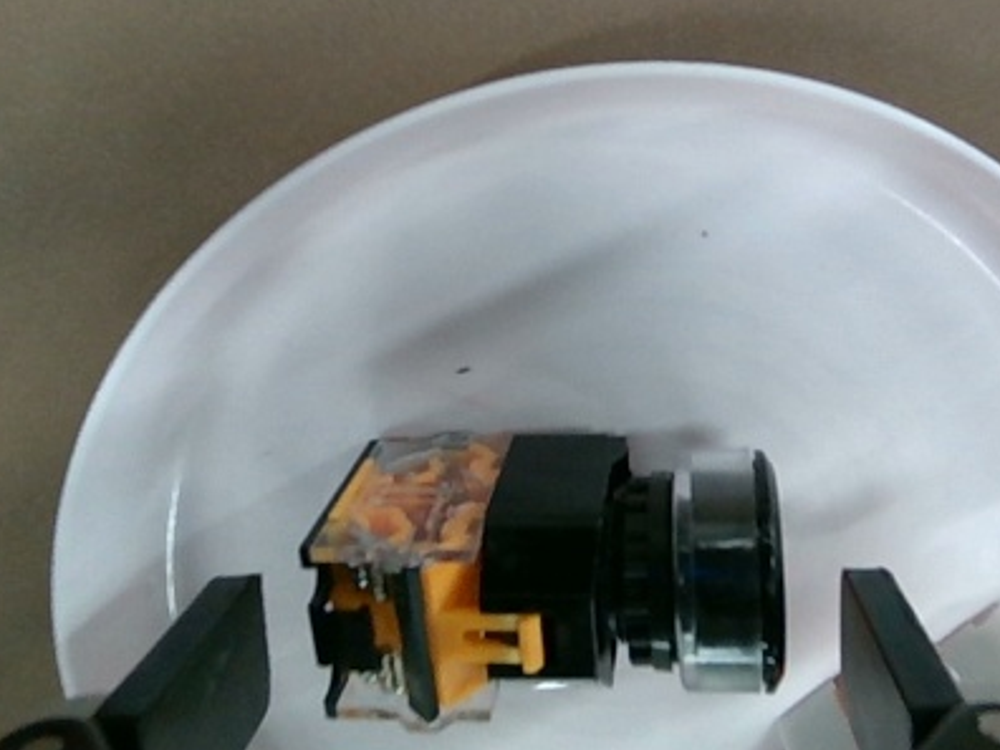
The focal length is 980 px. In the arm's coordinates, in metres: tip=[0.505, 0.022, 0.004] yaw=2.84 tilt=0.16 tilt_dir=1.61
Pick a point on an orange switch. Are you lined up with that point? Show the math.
Orange switch: pixel (534, 574)
Spot straight below the gripper: (551, 589)
Error right in the image ~ -0.001 m
Error up in the image ~ 0.021 m
Image right, in the arm's axes = (cos(yaw), sin(yaw)) = (cos(2.84), sin(2.84)) = (-0.955, 0.297)
Image up, in the arm's axes = (-sin(yaw), cos(yaw)) = (-0.297, -0.955)
Move = error right * image right + error up * image up = -0.001 * (-0.955, 0.297) + 0.021 * (-0.297, -0.955) = (-0.005, -0.020) m
New position = tip + move = (0.505, 0.022) + (-0.005, -0.020) = (0.500, 0.002) m
Length of the move = sqrt((-0.005)**2 + (-0.020)**2) = 0.021 m
Lined up (within 0.02 m)? 0.021 >= 0.02, so no
